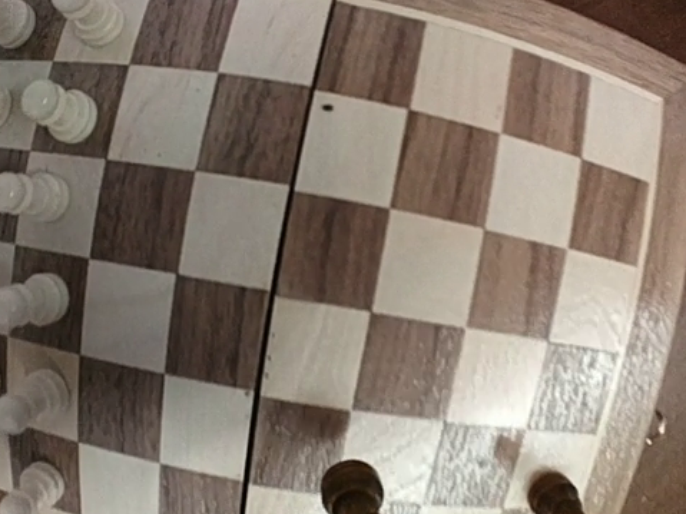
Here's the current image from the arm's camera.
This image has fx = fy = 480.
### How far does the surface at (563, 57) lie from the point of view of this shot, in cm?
14.1

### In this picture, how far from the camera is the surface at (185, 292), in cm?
13.7

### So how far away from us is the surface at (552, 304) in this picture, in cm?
14.4

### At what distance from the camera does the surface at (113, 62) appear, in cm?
13.3

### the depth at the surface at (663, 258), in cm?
14.6

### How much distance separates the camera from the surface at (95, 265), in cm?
13.5

